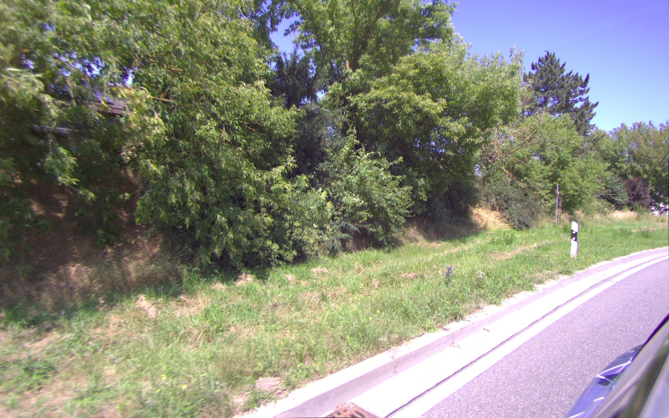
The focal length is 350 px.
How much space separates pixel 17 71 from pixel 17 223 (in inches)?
122

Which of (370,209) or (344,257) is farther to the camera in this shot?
(370,209)

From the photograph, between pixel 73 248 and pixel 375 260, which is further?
pixel 375 260

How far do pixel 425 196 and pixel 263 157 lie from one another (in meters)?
6.71

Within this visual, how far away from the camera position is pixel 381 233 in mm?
10698

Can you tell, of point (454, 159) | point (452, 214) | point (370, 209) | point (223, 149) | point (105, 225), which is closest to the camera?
point (223, 149)

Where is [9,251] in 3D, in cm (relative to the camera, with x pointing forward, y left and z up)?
(483, 448, -63)

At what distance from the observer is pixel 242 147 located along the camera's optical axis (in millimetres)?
6835

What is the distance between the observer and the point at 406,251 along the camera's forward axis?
10.4 metres

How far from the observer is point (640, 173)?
4809 cm

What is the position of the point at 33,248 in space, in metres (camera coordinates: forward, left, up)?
(6.02, 5.16, -0.72)

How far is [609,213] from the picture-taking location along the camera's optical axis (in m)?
29.9

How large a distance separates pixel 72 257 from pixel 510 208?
18949 millimetres

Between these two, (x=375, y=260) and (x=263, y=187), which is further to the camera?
(x=375, y=260)

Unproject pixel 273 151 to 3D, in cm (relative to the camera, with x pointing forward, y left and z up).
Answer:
(835, 138, 124)

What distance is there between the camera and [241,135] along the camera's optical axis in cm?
671

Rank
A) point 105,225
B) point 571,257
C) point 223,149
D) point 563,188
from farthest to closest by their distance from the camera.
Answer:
point 563,188 > point 571,257 > point 105,225 > point 223,149

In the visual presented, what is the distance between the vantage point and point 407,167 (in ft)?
43.4

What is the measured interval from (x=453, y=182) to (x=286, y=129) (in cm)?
1079

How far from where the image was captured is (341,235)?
9.39 metres

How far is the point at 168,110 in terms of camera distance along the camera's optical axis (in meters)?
5.84

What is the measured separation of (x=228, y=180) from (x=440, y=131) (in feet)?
26.1

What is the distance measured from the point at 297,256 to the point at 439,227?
7.19 meters
